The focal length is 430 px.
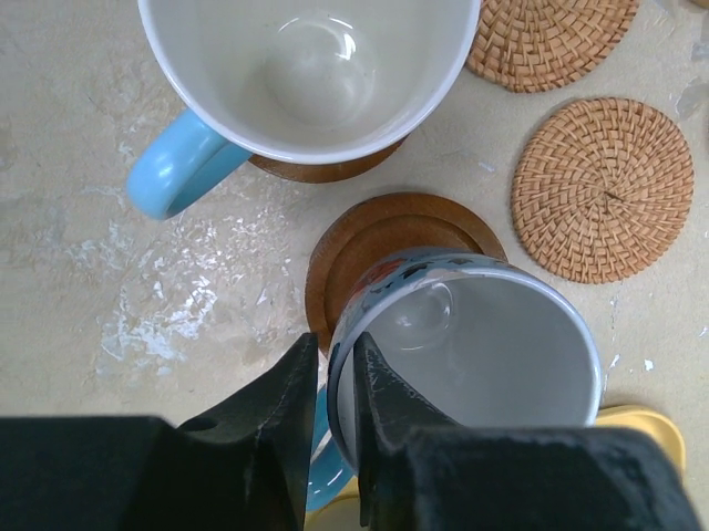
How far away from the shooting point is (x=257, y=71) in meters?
0.199

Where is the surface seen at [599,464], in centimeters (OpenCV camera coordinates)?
(1.8, 1.5, 3.2)

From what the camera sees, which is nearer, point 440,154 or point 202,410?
point 440,154

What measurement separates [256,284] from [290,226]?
0.037 meters

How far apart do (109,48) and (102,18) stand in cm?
1.3

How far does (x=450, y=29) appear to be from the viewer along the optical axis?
11.2cm

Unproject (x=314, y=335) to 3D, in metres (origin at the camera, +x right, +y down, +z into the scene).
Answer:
(-0.015, 0.021, 0.139)

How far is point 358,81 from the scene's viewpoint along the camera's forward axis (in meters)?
0.210

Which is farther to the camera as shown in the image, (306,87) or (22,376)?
(22,376)

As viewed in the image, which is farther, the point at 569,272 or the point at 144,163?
the point at 569,272

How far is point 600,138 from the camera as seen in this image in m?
0.221

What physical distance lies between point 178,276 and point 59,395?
0.321ft

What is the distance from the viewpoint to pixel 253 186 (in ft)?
0.717

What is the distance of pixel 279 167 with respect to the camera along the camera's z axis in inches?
8.19

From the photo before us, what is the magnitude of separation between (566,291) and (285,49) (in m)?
0.197

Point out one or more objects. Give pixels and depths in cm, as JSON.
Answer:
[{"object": "dark coaster", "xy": [377, 227], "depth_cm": 21.8}, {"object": "light blue mug", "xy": [499, 354], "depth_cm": 17.8}]

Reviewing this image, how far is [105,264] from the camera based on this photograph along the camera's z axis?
0.729 feet

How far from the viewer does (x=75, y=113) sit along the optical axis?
20.6 centimetres
